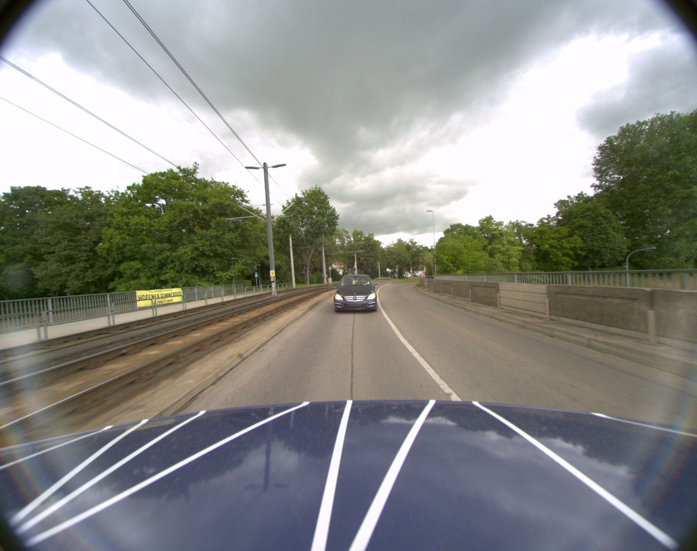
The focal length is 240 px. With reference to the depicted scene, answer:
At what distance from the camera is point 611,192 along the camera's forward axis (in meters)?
56.3

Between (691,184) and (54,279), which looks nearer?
(54,279)

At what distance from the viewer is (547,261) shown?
2012 inches

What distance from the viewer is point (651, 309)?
3.95 metres

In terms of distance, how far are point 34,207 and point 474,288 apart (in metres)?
51.4

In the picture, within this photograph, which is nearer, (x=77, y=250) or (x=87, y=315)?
(x=87, y=315)

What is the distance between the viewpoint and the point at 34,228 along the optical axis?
1214 inches

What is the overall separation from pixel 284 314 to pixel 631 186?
3193 inches

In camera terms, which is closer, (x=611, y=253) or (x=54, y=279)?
(x=54, y=279)

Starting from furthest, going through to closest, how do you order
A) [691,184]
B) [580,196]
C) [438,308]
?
[580,196]
[691,184]
[438,308]

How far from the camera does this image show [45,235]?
1096 inches

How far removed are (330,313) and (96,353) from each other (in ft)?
23.6

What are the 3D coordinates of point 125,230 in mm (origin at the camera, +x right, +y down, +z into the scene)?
(-22228, -4671, 24257)

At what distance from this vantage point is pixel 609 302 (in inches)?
181

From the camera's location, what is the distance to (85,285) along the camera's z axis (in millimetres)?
29238

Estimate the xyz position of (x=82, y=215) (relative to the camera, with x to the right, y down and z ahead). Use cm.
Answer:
(-3134, -734, 2873)

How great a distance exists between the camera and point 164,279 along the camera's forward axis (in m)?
23.3

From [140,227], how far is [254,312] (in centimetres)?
2056

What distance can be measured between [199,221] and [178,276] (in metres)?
5.89

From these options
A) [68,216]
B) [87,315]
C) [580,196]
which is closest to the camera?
[87,315]

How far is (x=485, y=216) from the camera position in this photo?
46.0 m

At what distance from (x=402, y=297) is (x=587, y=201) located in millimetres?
63795

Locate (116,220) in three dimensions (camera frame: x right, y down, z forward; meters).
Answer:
(-22.64, -5.64, 23.79)
